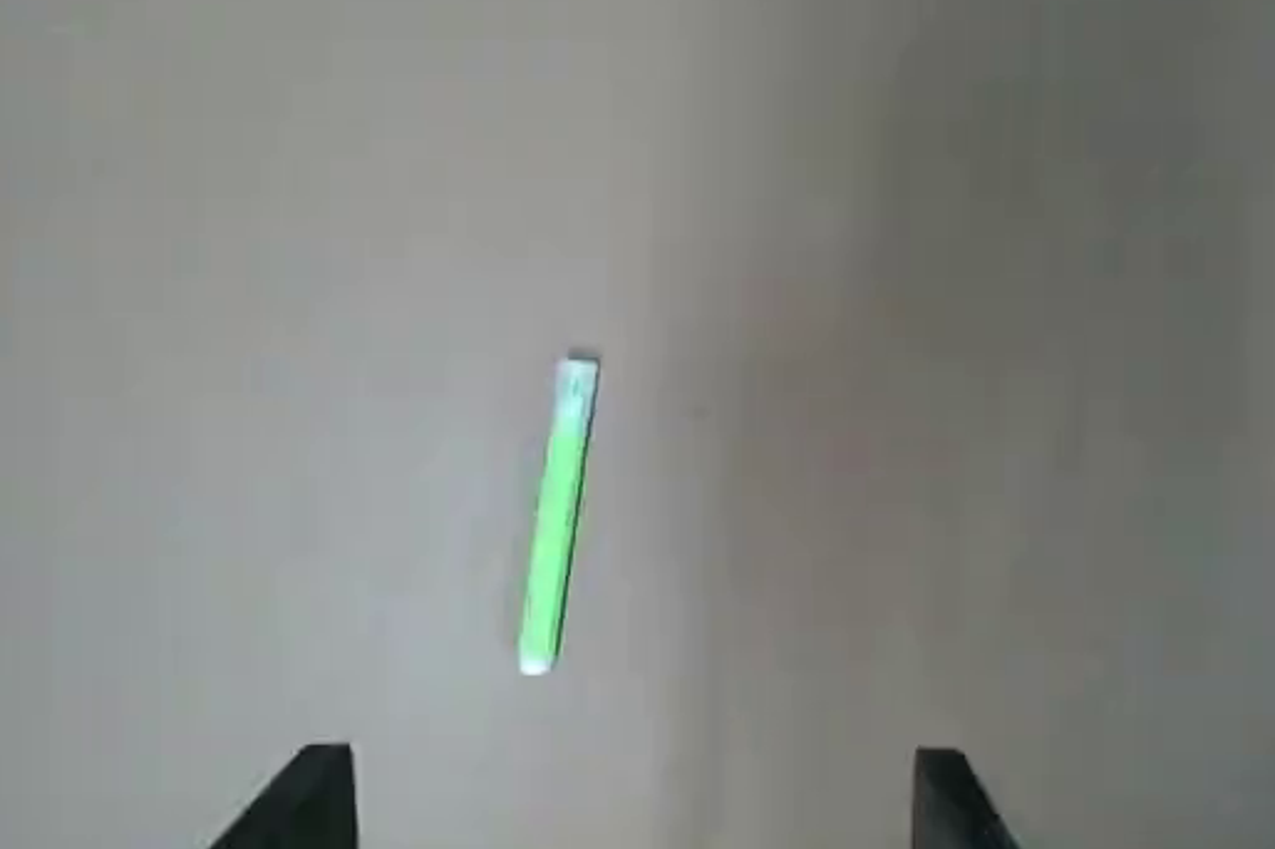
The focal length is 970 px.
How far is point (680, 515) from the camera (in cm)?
40.0
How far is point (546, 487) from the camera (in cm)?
39.6
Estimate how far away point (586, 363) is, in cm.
38.9
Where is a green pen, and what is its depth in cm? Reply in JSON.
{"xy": [579, 368], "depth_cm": 38.9}
